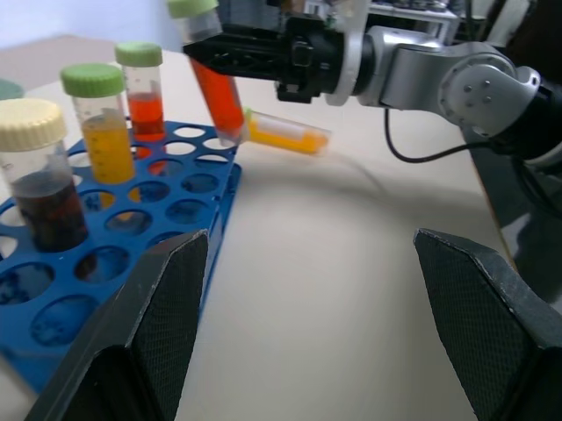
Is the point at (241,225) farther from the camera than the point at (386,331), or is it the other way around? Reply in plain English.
The point at (241,225) lies farther out.

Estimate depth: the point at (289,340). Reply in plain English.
Maybe 20.7 centimetres.

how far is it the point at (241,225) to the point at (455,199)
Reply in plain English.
22.3 centimetres or so.

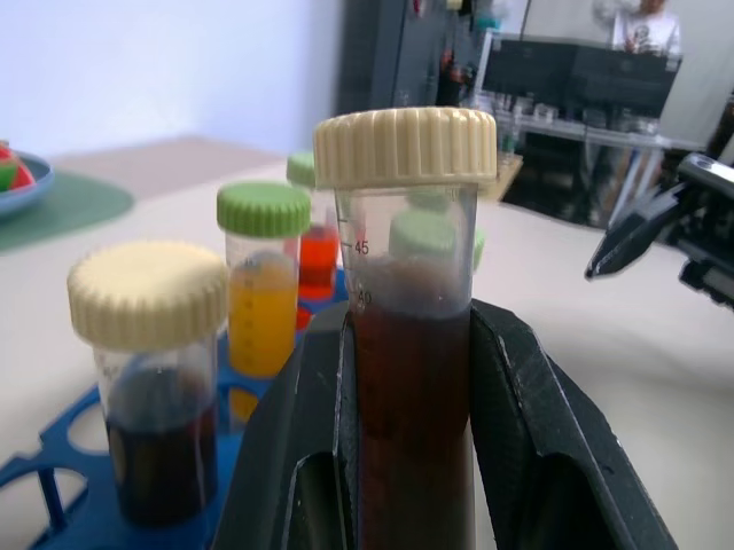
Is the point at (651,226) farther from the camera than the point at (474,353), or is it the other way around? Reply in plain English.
The point at (651,226) lies farther out.

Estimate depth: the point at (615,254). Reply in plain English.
Maybe 17.6 centimetres.

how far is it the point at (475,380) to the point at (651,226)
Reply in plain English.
14.4 centimetres or so.

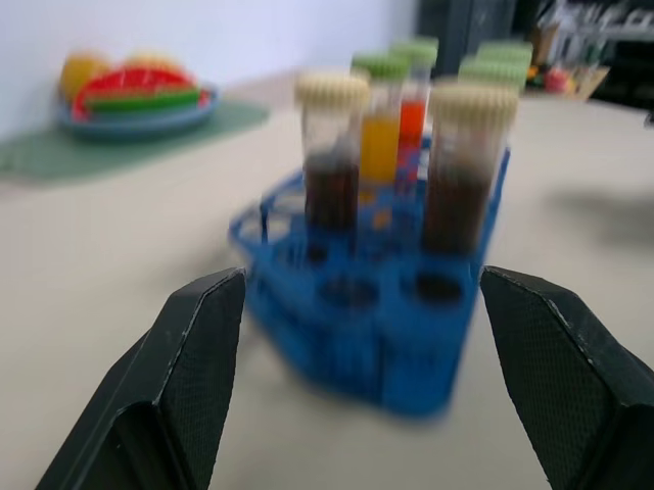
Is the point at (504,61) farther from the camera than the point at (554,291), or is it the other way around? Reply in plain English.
The point at (504,61) lies farther out.

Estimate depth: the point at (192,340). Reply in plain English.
Maybe 6.8 centimetres.

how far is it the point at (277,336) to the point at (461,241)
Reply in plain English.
10.0 centimetres or so.

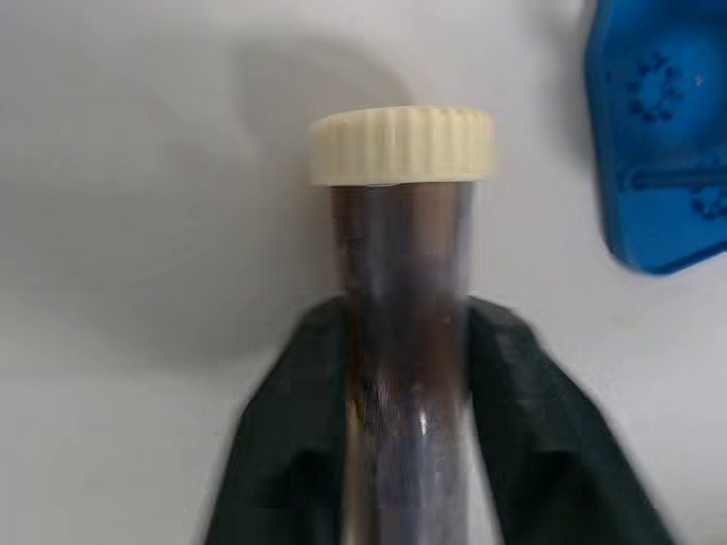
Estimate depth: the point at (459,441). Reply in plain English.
Maybe 9.2 centimetres.

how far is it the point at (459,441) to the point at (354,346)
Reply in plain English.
3.0 centimetres or so.

